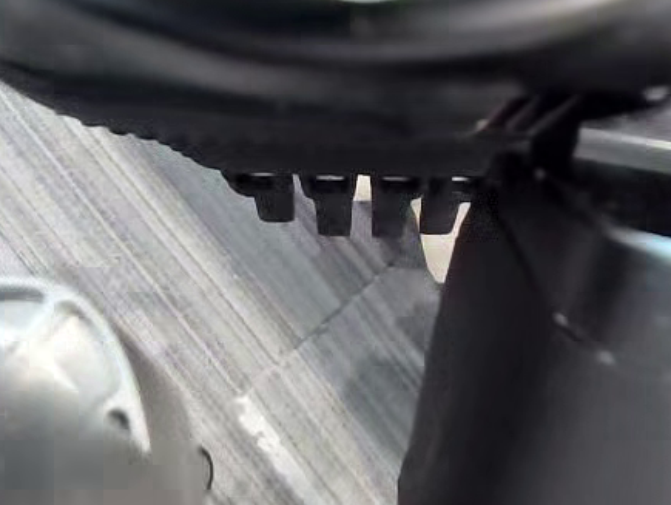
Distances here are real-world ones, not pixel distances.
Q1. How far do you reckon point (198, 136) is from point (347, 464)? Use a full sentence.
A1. Point (198, 136) and point (347, 464) sit about 25.3 in from each other.

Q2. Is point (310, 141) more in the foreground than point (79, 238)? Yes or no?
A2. yes

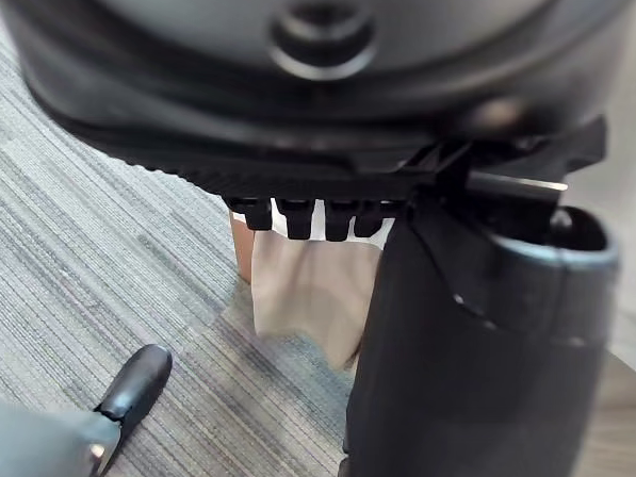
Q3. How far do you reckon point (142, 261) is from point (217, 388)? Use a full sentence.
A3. Point (142, 261) and point (217, 388) sit about 10.7 in from each other.

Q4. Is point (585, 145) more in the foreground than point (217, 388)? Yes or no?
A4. yes

